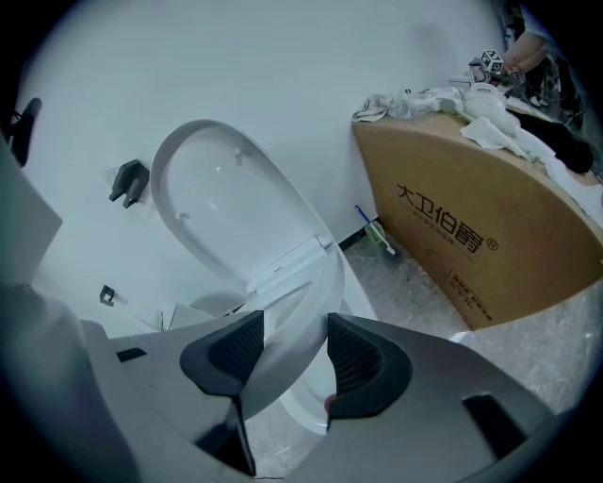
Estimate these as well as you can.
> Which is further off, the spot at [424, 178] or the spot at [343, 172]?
spot at [343, 172]
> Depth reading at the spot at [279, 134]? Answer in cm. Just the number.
43.0
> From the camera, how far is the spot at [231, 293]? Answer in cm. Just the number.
93.0
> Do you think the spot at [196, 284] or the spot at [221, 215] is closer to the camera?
spot at [221, 215]
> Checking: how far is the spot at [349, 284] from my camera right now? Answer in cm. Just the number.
35.4
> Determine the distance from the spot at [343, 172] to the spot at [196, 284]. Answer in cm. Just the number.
105.2
